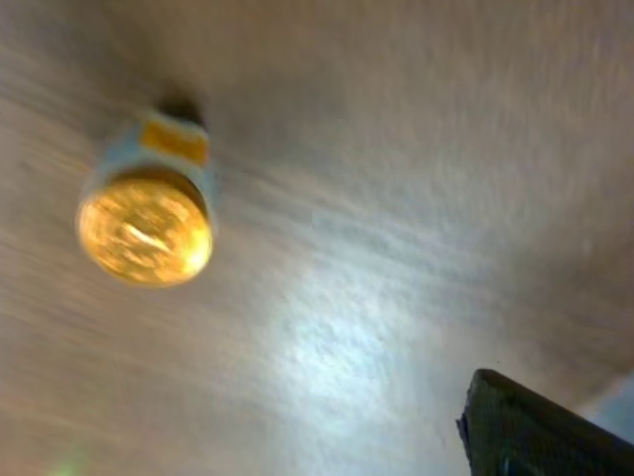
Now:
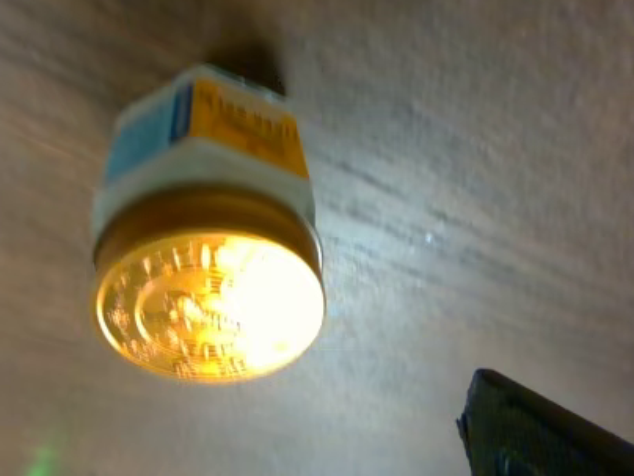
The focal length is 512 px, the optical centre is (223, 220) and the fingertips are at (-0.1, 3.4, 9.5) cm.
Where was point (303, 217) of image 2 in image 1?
[201, 189]
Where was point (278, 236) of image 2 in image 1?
[183, 192]
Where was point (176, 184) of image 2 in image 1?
[129, 169]
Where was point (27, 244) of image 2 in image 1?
[51, 234]
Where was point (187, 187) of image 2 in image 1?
[136, 169]
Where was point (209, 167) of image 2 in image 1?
[147, 159]
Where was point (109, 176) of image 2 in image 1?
[96, 171]
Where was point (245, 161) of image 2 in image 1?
[167, 156]
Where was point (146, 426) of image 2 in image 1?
[146, 395]
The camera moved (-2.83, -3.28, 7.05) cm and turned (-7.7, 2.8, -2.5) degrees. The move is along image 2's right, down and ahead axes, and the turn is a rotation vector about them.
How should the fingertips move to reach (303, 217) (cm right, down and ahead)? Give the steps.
Same point in image 1: (201, 189)
Lens distortion: small
Corrected for the turn = (201, 189) rotated by (7.7, -2.8, 2.5) degrees = (178, 117)
Shift in x = 178 - 303 = -125 px
Pixels from centre = 178 - 223 = -45 px
Depth = (focal length * move right - pixels from centre * move ahead) / shift = (512 * (-2.83) - (-45) * 7.05) / (-125) = (-1448.96 - (-317.25)) / (-125) = -1131.71 / (-125) = 9.1 cm
Right of the camera = (x - centre x) * depth / focal length = (303 - 223) * 9.1 / 512 = 1.4 cm
Down from the camera = (y - centre y) * depth / focal length = (217 - 220) * 9.1 / 512 = -0.1 cm
Offset = (right, down, depth) - fingertips = (1.4, -0.1, 9.1) - (-0.1, 3.4, 9.5) = (1.5, -3.5, -0.4) cm
Would closing now pinch that exact spot? no
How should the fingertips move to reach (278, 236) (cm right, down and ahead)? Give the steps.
Same point in image 1: (183, 192)
Lens distortion: small
Corrected for the turn = (183, 192) rotated by (7.7, -2.8, 2.5) degrees = (160, 119)
Shift in x = 160 - 278 = -118 px
Pixels from centre = 160 - 223 = -63 px
Depth = (focal length * move right - pixels from centre * move ahead) / shift = (512 * (-2.83) - (-63) * 7.05) / (-118) = (-1448.96 - (-444.15)) / (-118) = -1004.81 / (-118) = 8.5 cm
Right of the camera = (x - centre x) * depth / focal length = (278 - 223) * 8.5 / 512 = 0.9 cm
Down from the camera = (y - centre y) * depth / focal length = (236 - 220) * 8.5 / 512 = 0.3 cm
Offset = (right, down, depth) - fingertips = (0.9, 0.3, 8.5) - (-0.1, 3.4, 9.5) = (1.0, -3.1, -1.0) cm
Would closing now pinch that exact spot? no
